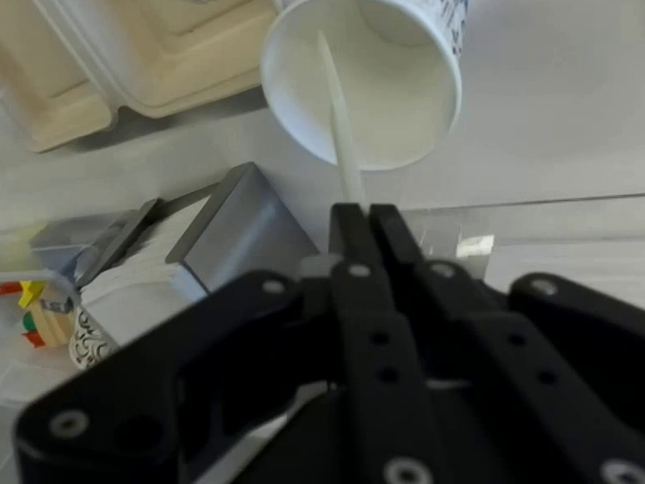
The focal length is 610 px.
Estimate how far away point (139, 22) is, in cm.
42.7
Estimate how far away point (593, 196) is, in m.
0.38
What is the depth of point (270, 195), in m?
0.48
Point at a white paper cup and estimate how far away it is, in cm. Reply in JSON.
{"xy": [408, 63], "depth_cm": 29.6}
